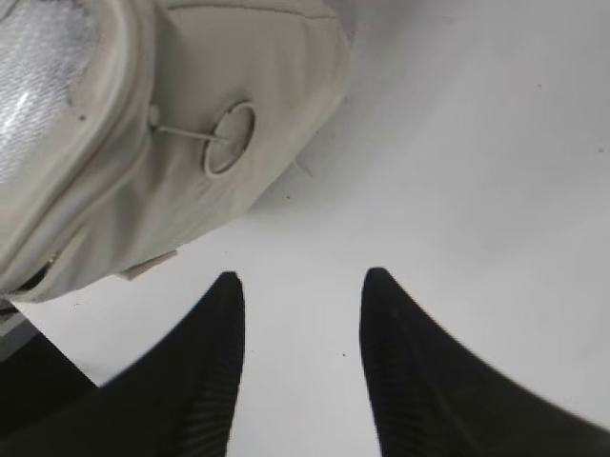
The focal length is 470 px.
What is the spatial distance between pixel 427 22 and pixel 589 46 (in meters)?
0.08

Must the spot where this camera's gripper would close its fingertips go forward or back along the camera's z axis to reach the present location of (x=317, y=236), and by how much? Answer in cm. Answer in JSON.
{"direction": "forward", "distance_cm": 14.7}

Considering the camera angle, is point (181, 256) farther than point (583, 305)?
Yes

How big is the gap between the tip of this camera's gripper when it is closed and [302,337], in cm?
16.3

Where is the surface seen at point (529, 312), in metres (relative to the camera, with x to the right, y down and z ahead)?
(0.112, 0.051, 0.237)

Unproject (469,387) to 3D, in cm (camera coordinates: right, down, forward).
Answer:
(2.4, 2.6, 7.0)

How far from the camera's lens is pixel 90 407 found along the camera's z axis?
0.07m

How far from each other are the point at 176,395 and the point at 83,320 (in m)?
0.29

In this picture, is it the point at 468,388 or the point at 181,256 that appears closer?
the point at 468,388

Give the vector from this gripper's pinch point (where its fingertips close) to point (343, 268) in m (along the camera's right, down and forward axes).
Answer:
(0.022, 0.007, 0.144)

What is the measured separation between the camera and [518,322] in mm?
239

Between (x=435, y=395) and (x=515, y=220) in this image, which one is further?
(x=515, y=220)

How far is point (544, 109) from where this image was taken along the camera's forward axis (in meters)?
0.23

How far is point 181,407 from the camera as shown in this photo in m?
0.07

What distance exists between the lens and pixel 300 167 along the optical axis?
0.877 ft

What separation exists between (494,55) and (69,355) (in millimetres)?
331

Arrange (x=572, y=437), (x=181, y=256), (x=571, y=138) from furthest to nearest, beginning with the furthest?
(x=181, y=256), (x=571, y=138), (x=572, y=437)

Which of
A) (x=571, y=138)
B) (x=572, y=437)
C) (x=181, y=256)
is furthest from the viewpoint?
(x=181, y=256)

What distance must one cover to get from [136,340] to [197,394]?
0.861 feet

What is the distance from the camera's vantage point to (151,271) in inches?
12.01

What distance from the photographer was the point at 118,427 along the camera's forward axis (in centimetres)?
6.0

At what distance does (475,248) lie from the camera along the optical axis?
24.2cm

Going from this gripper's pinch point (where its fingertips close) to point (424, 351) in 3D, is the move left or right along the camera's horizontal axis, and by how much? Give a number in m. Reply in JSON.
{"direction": "right", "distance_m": 0.021}

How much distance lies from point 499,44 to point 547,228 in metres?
0.09

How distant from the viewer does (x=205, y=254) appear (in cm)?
29.2

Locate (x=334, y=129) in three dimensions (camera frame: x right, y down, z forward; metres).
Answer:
(0.015, -0.046, 0.260)

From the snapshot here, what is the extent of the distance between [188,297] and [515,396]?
0.837 feet
